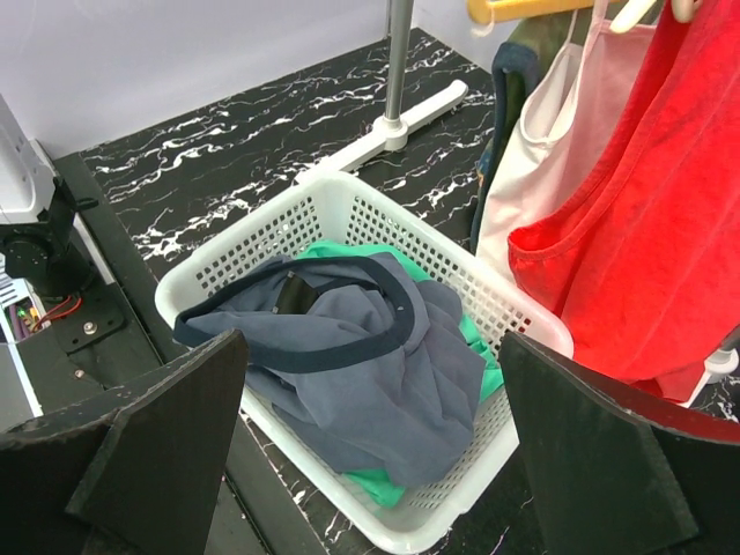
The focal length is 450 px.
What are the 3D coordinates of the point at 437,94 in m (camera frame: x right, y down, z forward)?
(0.110, -0.330, 0.790)

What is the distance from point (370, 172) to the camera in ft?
2.294

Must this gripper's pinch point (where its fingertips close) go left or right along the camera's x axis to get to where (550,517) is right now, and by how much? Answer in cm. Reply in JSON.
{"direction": "right", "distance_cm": 4.4}

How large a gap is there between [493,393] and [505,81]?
1.004ft

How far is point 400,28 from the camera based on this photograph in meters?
0.586

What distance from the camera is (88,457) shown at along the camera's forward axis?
0.068 meters

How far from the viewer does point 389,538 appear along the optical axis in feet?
1.071

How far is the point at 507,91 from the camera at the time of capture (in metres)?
0.359

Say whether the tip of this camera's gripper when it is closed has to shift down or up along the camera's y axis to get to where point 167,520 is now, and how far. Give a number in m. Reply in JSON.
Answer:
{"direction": "down", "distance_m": 0.030}

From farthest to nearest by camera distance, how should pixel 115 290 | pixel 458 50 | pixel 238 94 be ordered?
pixel 458 50, pixel 238 94, pixel 115 290

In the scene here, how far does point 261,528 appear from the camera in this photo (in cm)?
42.7

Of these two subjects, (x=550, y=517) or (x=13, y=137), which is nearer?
(x=550, y=517)

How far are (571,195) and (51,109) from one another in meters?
0.768

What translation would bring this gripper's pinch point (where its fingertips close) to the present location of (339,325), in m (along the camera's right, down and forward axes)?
(-0.025, 0.014, 0.202)

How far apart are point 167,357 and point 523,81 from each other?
1.515 feet

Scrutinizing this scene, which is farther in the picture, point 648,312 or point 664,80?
point 648,312

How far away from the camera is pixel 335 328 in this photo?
350 mm

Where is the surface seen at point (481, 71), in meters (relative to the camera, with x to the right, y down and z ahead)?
(0.208, -0.411, 0.875)

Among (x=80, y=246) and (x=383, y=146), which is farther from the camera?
(x=383, y=146)

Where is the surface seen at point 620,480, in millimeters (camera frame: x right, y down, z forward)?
(42, 34, 76)

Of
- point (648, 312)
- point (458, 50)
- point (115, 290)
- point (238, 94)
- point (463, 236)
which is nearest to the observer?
point (648, 312)

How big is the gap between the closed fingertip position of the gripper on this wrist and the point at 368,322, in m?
0.225

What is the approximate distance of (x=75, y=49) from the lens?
0.663m

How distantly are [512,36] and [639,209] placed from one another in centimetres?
15.9

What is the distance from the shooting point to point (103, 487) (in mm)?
72

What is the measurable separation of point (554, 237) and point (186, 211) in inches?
19.43

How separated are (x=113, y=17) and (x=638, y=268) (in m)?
0.773
